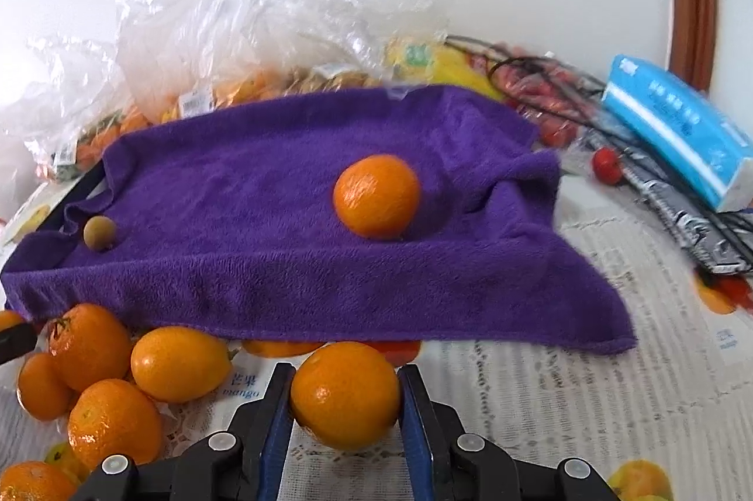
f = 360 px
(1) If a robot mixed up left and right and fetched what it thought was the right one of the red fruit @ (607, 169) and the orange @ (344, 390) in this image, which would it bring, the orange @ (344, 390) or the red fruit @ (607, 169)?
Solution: the orange
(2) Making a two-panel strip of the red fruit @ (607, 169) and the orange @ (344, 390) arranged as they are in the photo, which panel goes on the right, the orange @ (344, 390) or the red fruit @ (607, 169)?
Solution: the red fruit
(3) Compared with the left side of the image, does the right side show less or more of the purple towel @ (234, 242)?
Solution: less
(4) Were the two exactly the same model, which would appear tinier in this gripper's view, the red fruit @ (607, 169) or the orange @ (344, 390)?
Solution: the red fruit
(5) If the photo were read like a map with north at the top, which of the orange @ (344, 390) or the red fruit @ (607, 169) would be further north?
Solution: the red fruit
